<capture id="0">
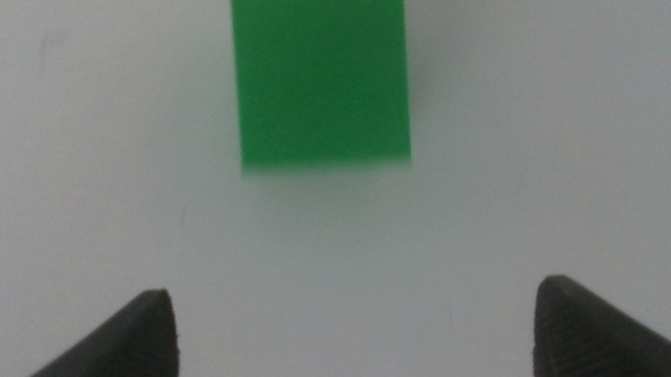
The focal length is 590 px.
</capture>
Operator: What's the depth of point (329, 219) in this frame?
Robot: 0.224 m
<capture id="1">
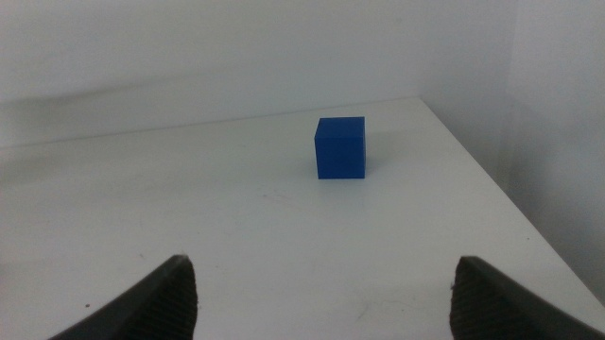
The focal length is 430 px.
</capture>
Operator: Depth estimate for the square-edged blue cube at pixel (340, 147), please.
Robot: 0.431 m
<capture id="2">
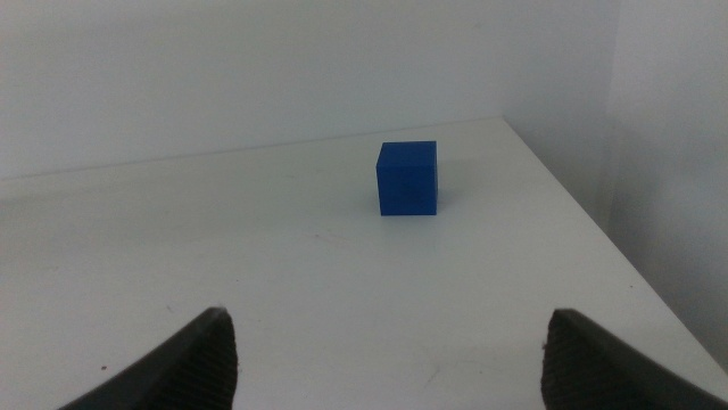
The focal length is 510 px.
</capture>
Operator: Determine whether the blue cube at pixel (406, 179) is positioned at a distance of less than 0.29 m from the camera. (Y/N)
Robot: N
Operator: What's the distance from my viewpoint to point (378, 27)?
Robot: 0.578 m
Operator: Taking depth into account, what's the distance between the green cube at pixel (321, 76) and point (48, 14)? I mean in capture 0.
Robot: 0.113 m
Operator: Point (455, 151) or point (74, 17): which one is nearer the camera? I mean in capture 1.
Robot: point (455, 151)
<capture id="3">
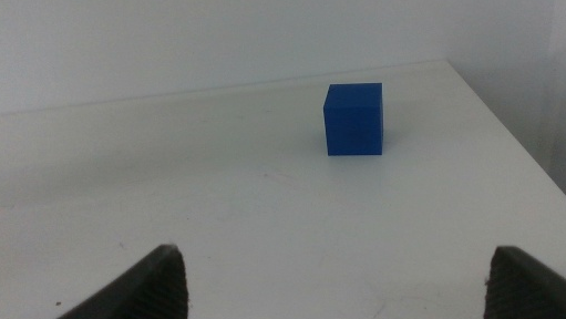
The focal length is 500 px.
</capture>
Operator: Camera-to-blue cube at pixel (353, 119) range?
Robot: 0.429 m
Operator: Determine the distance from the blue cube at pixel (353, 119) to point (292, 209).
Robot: 0.098 m
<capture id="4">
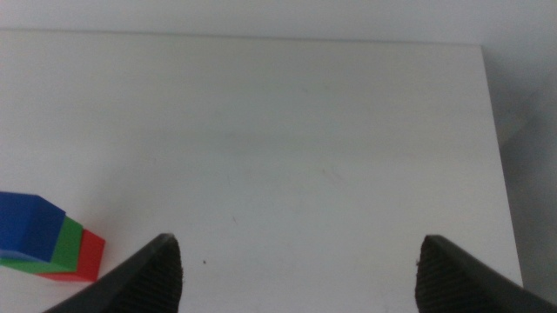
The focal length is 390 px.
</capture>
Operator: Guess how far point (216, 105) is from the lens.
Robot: 0.564 m
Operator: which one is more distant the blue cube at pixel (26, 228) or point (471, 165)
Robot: point (471, 165)
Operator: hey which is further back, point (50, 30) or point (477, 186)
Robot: point (50, 30)
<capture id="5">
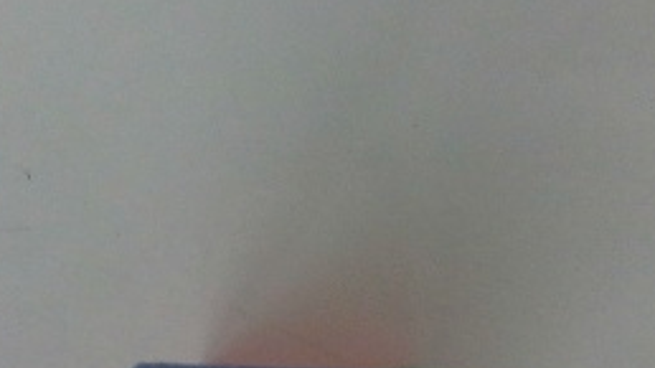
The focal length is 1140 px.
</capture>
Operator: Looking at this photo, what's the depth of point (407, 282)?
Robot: 0.255 m
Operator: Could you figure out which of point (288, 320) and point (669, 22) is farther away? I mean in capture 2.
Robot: point (669, 22)
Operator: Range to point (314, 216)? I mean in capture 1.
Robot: 0.401 m
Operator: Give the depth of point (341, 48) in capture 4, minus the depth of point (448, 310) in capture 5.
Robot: 0.347 m
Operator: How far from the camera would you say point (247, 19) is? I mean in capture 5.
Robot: 0.263 m
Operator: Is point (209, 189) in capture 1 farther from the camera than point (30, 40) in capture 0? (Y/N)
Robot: Y
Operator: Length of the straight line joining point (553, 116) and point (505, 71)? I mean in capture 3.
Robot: 0.086 m
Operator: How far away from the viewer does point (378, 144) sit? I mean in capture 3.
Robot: 0.441 m
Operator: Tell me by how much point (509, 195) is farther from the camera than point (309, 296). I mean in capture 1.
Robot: 0.364 m
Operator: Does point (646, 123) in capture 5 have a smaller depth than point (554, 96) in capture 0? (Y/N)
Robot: N
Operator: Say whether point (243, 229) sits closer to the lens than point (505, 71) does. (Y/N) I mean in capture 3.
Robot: Y
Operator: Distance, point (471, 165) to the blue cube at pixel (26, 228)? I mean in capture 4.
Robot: 0.496 m
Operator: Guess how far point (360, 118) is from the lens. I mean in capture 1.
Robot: 0.458 m
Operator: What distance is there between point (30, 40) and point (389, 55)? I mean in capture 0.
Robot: 0.132 m
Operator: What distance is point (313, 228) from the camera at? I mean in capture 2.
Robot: 0.456 m
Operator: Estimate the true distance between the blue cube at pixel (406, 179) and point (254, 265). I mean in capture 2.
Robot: 0.144 m
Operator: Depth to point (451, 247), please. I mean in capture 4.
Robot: 0.105 m
